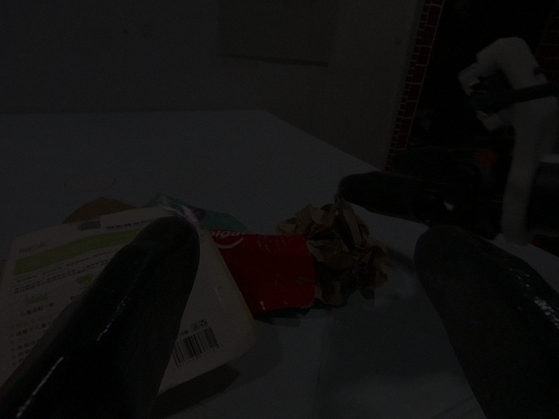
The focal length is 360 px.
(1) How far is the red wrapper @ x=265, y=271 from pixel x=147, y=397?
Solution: It's about 16.3 cm.
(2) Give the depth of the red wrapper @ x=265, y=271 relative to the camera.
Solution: Looks like 23.3 cm.
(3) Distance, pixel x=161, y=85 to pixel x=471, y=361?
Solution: Roughly 86.9 cm in a straight line.
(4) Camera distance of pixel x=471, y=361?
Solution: It's roughly 7.7 cm from the lens.
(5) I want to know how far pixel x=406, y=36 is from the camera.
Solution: I'd estimate 98.5 cm.
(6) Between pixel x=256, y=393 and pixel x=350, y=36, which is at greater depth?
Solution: Farther: pixel x=350, y=36
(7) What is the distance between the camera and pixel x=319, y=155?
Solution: 57.6 cm, roughly.
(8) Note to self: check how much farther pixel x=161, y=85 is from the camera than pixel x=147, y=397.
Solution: 74.7 cm farther.
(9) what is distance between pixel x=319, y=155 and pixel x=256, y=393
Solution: The distance is about 44.4 cm.
